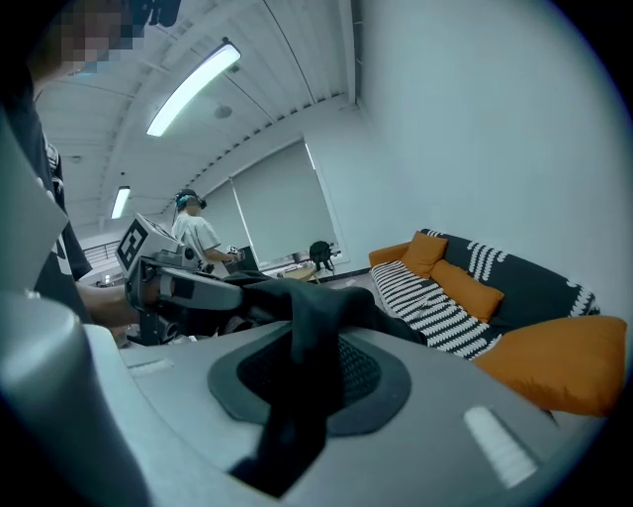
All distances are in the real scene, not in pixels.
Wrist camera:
pixel (x=398, y=231) → pixel (x=338, y=217) length:
0.94 meters
pixel (x=304, y=264) → pixel (x=432, y=224) length:
1.72 meters
pixel (x=325, y=263) → pixel (x=299, y=278) length:
0.78 meters
pixel (x=325, y=263) farther than pixel (x=299, y=278) by:
0.66 meters
pixel (x=304, y=264) depth from viewpoint:
2.25 meters
